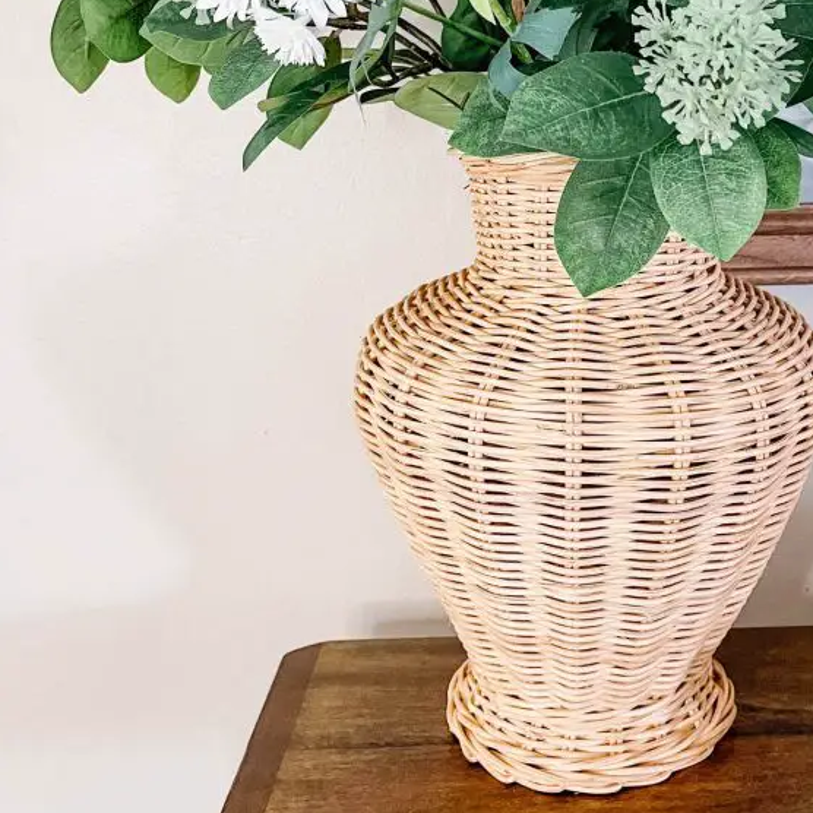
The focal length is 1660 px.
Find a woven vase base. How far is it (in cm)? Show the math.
Position in the image: (595, 749)
Opposite edges: (461, 742), (731, 723)
Apparent span = sqrt((731 - 461)^2 + (742 - 723)^2) = 271 px
Actual span ≈ 14.2 cm
Distance = focal length * actual span / apparent span = 1660 * 14.2 / 271 = 87.0 cm
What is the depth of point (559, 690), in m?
0.844
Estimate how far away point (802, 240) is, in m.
1.029
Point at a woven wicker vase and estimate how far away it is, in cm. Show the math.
Position in the image: (590, 484)
Opposite edges: (565, 161), (609, 788)
Apparent span = sqrt((609 - 565)^2 + (788 - 161)^2) = 629 px
Actual span ≈ 30.3 cm
Distance = focal length * actual span / apparent span = 1660 * 30.3 / 629 = 80.0 cm
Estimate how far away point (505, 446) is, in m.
0.768
